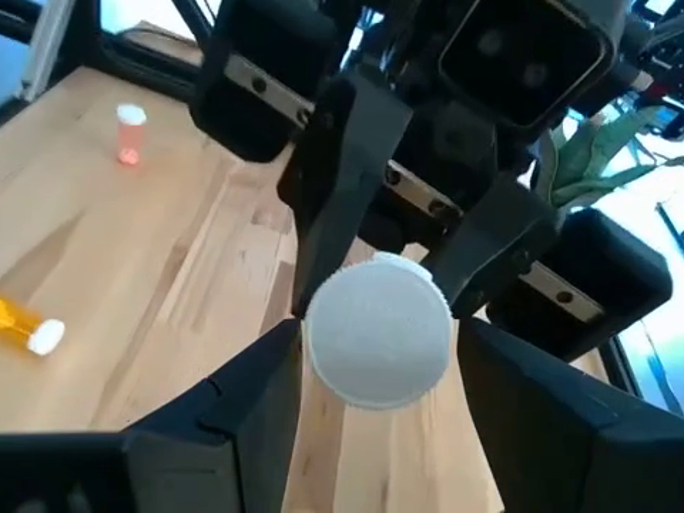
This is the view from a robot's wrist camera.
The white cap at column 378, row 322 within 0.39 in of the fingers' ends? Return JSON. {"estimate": false}
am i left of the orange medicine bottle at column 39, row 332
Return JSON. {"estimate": false}
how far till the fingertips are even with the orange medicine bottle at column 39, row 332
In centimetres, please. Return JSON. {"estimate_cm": 19.4}
